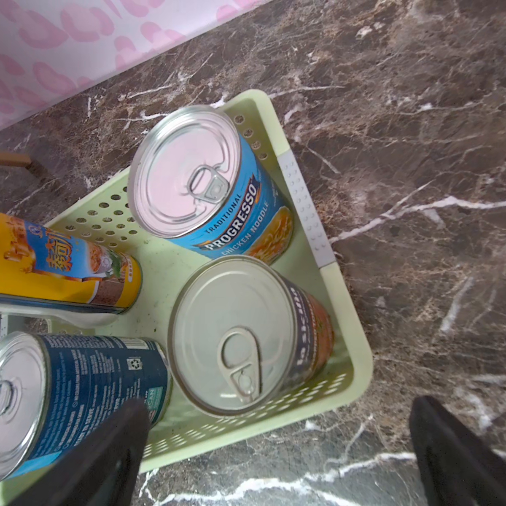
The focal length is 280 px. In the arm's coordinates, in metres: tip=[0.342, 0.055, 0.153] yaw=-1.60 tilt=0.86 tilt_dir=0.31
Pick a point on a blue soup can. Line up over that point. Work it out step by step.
Blue soup can: at (52, 383)
Going straight down, the gripper lands at: (317, 396)
Offset right in the picture ≈ -0.167 m
Offset up in the picture ≈ 0.000 m
Picture right, in the arm's axes = (cos(yaw), sin(yaw)) = (cos(-1.60), sin(-1.60)) = (-0.029, -1.000)
Picture up, in the arm's axes = (-sin(yaw), cos(yaw)) = (1.000, -0.029)
Move = offset right × picture right + offset up × picture up = -0.167 × (-0.029, -1.000) + 0.000 × (1.000, -0.029) = (0.005, 0.167) m
New position = tip + move = (0.342, 0.055) + (0.005, 0.167) = (0.347, 0.222) m
Length of the move = √(0.005² + 0.167²) = 0.167 m
Lined up to begin with (within 0.02 m)? 0.167 ≥ 0.02, so no
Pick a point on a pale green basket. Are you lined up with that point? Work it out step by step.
Pale green basket: at (97, 227)
Going straight down, the gripper lands at: (317, 396)
Offset right in the picture ≈ -0.231 m
Offset up in the picture ≈ 0.132 m
Picture right, in the arm's axes = (cos(yaw), sin(yaw)) = (cos(-1.60), sin(-1.60)) = (-0.029, -1.000)
Picture up, in the arm's axes = (-sin(yaw), cos(yaw)) = (1.000, -0.029)
Move = offset right × picture right + offset up × picture up = -0.231 × (-0.029, -1.000) + 0.132 × (1.000, -0.029) = (0.139, 0.227) m
New position = tip + move = (0.342, 0.055) + (0.139, 0.227) = (0.481, 0.282) m
Length of the move = √(0.139² + 0.227²) = 0.266 m
Lined up (within 0.02 m)? 0.266 ≥ 0.02, so no
